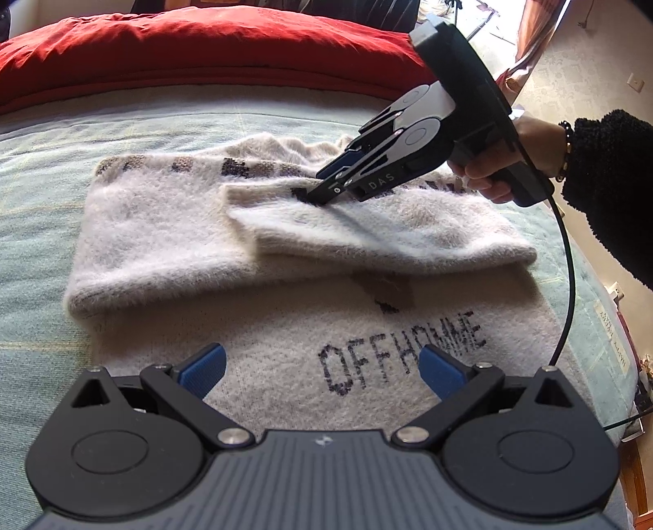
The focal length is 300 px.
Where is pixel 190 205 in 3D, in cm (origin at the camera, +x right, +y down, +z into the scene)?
(-10.9, -5.7, 22.8)

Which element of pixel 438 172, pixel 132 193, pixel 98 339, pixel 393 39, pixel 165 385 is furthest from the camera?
pixel 393 39

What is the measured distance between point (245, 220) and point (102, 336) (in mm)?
126

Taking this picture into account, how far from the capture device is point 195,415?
6.7 cm

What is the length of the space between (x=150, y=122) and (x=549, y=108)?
6.344 ft

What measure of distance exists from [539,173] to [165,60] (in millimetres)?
604

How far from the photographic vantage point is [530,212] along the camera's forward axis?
1.729 ft

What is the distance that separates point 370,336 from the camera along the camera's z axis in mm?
204

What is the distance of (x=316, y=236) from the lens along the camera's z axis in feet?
0.715

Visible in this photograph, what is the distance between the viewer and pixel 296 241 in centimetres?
20.6

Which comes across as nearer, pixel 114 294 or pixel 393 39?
pixel 114 294

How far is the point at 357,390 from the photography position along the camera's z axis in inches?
7.00

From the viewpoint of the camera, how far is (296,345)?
0.184 meters

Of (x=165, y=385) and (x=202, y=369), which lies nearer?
(x=165, y=385)

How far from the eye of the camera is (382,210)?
281mm

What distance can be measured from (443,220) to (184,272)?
24.9cm

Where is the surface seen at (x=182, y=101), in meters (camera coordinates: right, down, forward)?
(-0.229, -0.284, 0.399)

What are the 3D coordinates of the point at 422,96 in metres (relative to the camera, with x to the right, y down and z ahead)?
(0.083, -0.150, 0.214)

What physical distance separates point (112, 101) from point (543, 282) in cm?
74.0

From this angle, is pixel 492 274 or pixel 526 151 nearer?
pixel 526 151

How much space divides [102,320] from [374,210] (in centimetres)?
24.0

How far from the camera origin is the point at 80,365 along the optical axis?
5.56 inches

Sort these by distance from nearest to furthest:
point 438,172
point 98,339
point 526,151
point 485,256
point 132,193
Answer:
1. point 98,339
2. point 526,151
3. point 132,193
4. point 485,256
5. point 438,172
